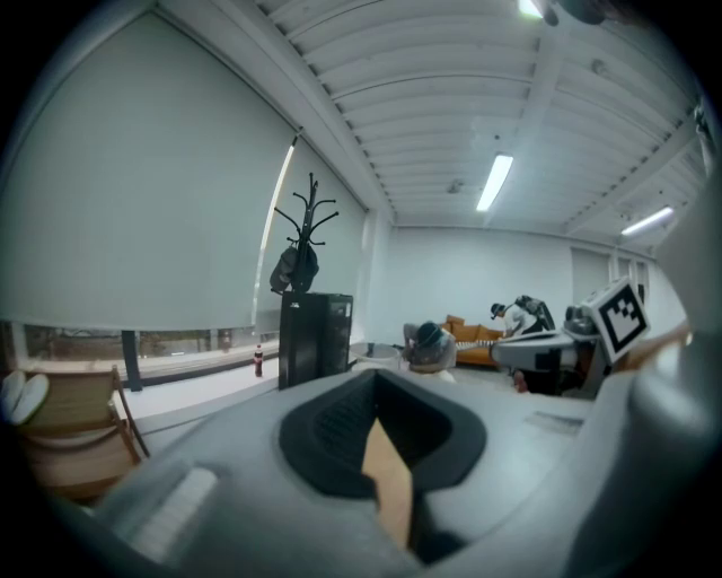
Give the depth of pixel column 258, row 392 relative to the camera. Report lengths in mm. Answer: About 924mm.
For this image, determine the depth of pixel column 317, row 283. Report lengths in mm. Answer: Depth: 1753mm.
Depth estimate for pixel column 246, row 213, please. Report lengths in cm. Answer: Close to 97.7cm.
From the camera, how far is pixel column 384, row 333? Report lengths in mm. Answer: Looks like 3417mm.
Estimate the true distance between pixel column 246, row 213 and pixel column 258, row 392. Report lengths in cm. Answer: Somewhere around 121.6cm.
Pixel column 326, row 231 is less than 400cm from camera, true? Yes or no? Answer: yes
